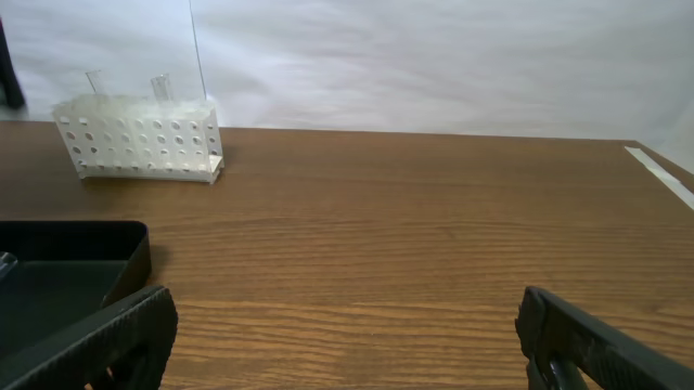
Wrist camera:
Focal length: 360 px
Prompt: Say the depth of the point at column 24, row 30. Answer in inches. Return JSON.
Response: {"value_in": 21.0}

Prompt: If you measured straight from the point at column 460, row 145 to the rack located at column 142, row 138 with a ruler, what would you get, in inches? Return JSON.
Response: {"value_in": 18.5}

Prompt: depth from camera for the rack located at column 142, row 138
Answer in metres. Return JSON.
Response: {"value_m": 0.430}

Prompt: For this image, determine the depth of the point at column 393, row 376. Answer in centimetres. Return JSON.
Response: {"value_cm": 25.6}

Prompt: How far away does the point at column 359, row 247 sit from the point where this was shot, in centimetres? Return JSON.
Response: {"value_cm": 37.1}

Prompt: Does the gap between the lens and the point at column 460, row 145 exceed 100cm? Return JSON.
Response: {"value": false}

